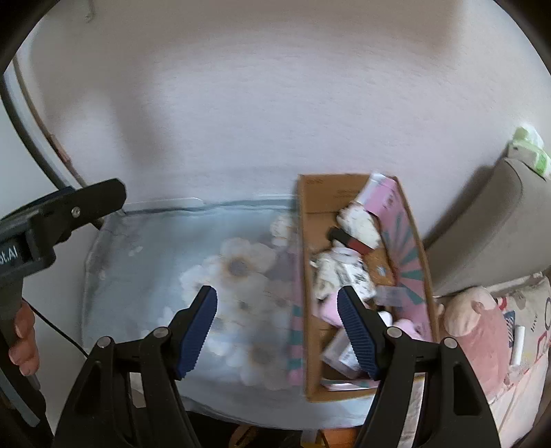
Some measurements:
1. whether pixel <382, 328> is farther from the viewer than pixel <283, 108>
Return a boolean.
False
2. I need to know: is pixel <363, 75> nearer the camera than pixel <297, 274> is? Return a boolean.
True
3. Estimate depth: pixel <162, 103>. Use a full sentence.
Seen from the camera, pixel <162, 103> lies at a depth of 24.1 centimetres.
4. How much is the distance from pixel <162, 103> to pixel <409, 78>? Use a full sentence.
As the crow flies, pixel <162, 103> to pixel <409, 78> is 35.3 centimetres.
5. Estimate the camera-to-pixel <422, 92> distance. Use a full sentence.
The camera is separated from pixel <422, 92> by 19.3 centimetres.
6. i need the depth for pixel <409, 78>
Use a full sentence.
Pixel <409, 78> lies at roughly 18.1 centimetres from the camera.
